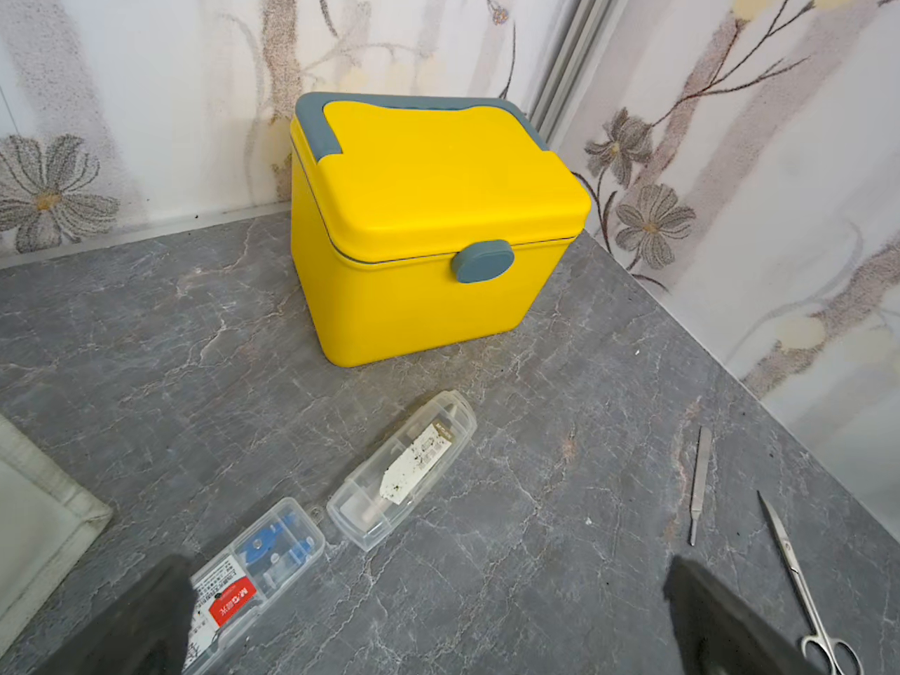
Looking down the gripper's axis, the fingertips are behind the yellow box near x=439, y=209 by 24 centimetres.
